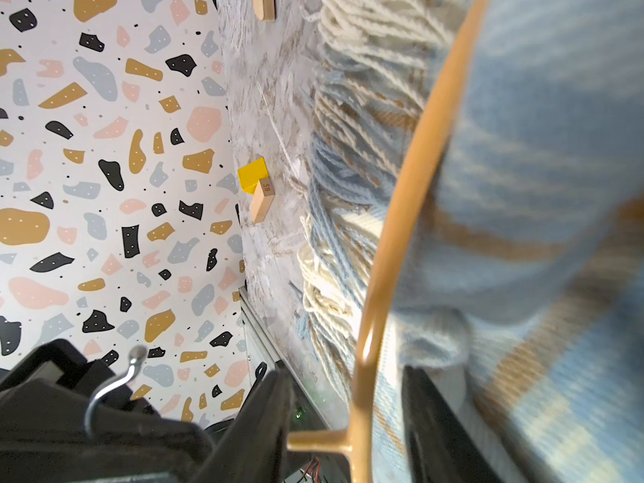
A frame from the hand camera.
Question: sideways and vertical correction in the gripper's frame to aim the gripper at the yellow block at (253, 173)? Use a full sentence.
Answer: The in-plane displacement from the gripper axis to the yellow block at (253, 173) amounts to 12.6 centimeters to the left and 6.4 centimeters down.

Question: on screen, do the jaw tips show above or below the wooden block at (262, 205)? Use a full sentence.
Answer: In the shot, the jaw tips are below the wooden block at (262, 205).

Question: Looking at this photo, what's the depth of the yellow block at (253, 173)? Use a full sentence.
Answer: Along the camera's viewing axis, the yellow block at (253, 173) is 41.5 centimeters out.

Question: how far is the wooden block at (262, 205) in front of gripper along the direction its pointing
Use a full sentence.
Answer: Looking down the gripper's axis, the fingertips are behind the wooden block at (262, 205) by 30.7 centimeters.

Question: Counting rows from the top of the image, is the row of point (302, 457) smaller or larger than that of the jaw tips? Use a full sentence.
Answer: The row number is larger for point (302, 457).

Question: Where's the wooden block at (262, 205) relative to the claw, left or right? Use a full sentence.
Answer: For alignment with the wooden block at (262, 205), the direction of travel is left.

